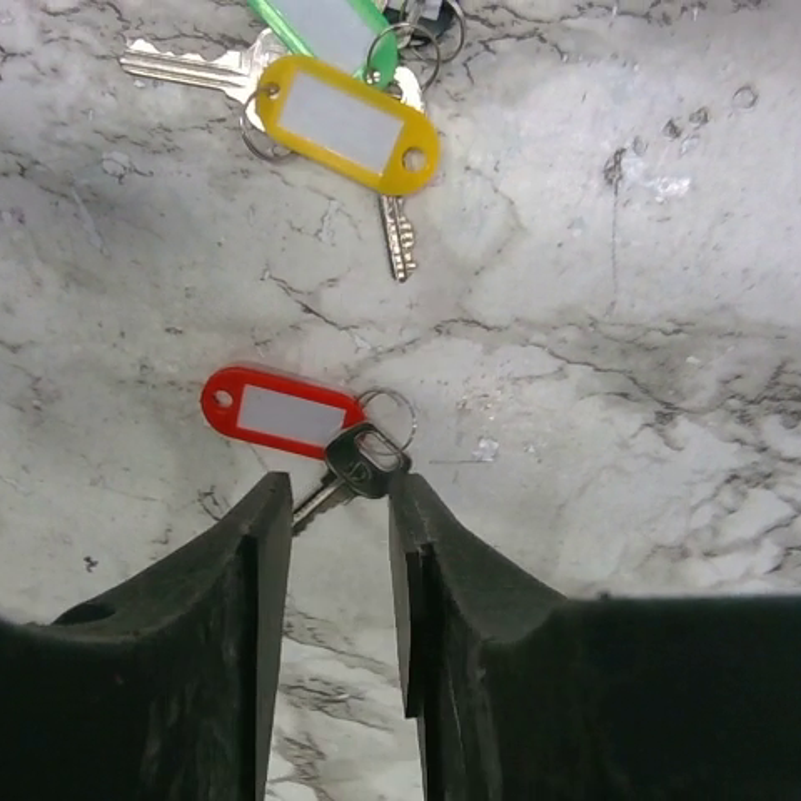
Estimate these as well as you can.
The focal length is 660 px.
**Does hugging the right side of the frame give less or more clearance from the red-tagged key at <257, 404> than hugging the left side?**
more

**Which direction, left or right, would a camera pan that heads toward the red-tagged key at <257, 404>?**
left

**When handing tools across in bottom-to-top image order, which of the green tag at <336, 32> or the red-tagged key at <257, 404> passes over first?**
the red-tagged key

